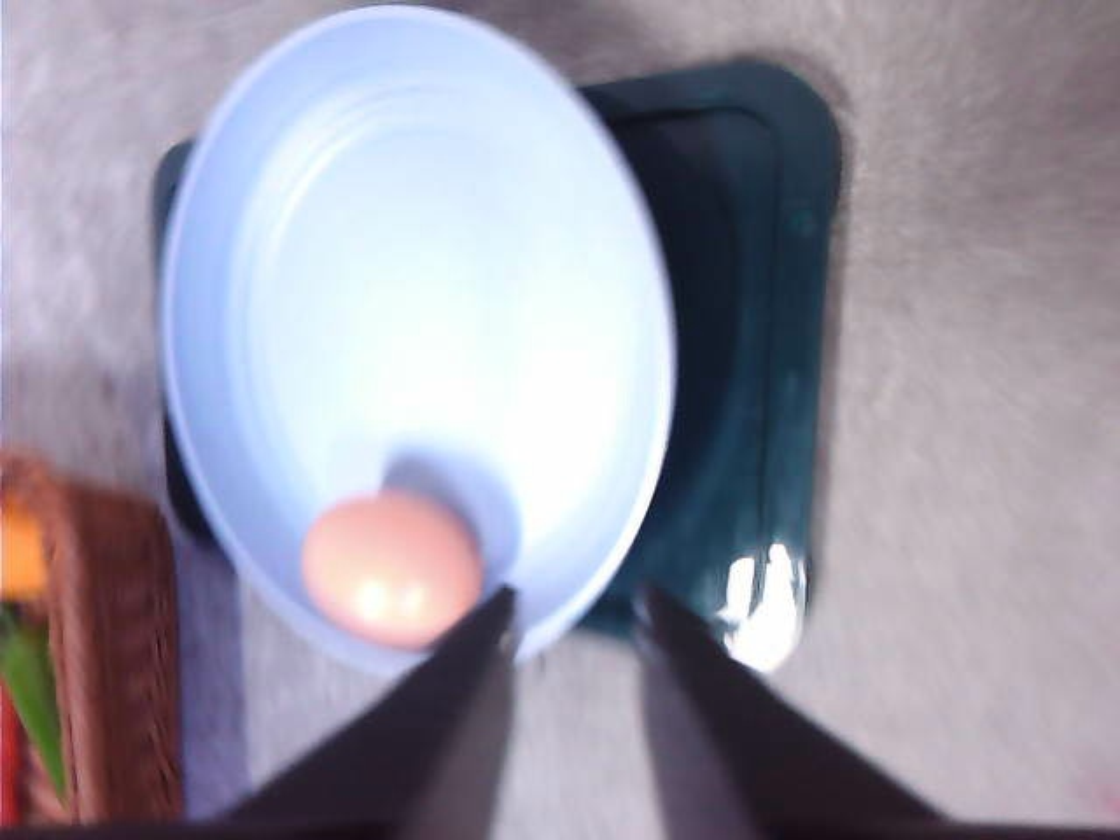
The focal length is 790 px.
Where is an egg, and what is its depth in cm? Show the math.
Location: (391, 560)
Opposite edges: (359, 633), (426, 499)
Apparent span = sqrt((426 - 359)**2 + (633 - 499)**2) = 150 px
True span ~ 4.7 cm
Distance from the camera = focal length * true span / apparent span = 790 * 4.7 / 150 = 24.8 cm
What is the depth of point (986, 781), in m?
0.199
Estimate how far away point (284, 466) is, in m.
0.293
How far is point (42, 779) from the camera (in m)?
0.390
